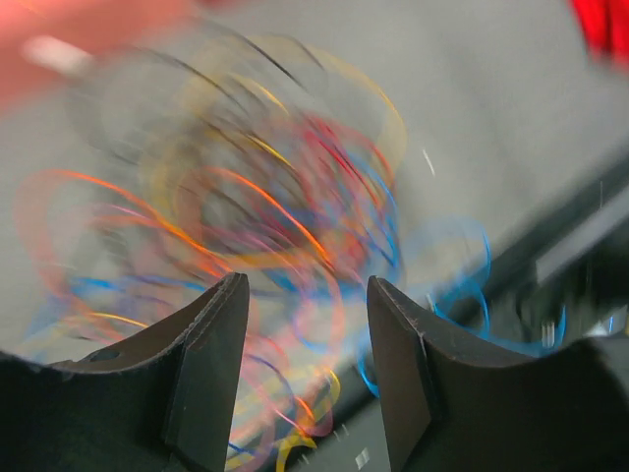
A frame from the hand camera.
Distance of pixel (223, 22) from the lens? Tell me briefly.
Somewhere near 11.0 in.
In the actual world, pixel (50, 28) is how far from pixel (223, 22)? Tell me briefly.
Best guess: 4.4 in.
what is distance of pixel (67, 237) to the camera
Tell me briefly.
Close to 10.0 in.
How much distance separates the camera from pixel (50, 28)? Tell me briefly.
About 8.5 in.
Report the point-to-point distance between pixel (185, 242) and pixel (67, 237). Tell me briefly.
About 3.0 in apart.
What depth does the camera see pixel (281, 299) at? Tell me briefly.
The camera is 11.4 in from pixel (281, 299).
